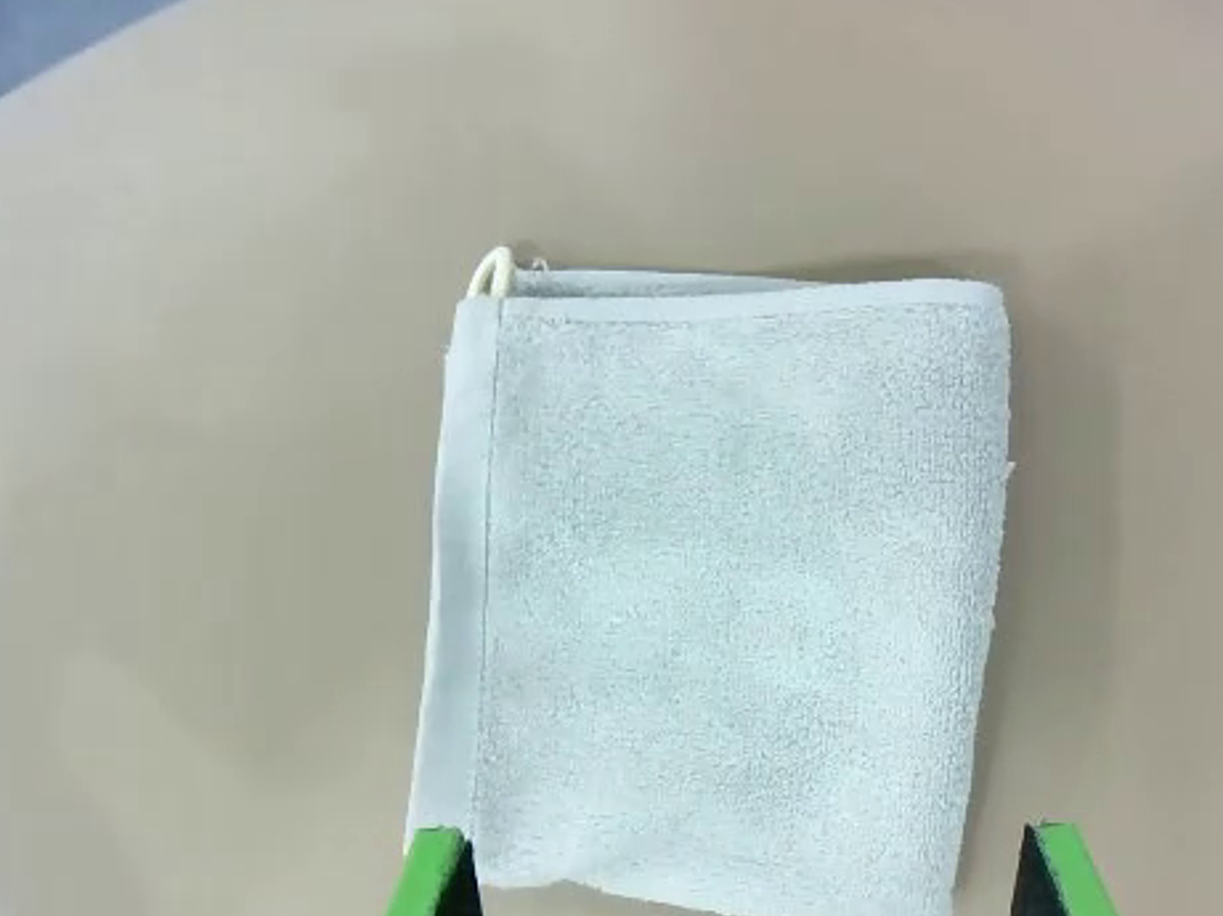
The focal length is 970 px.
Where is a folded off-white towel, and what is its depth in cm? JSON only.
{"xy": [725, 633], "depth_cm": 27.0}
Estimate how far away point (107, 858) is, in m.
0.394
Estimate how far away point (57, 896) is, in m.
0.412
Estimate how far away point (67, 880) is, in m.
0.407
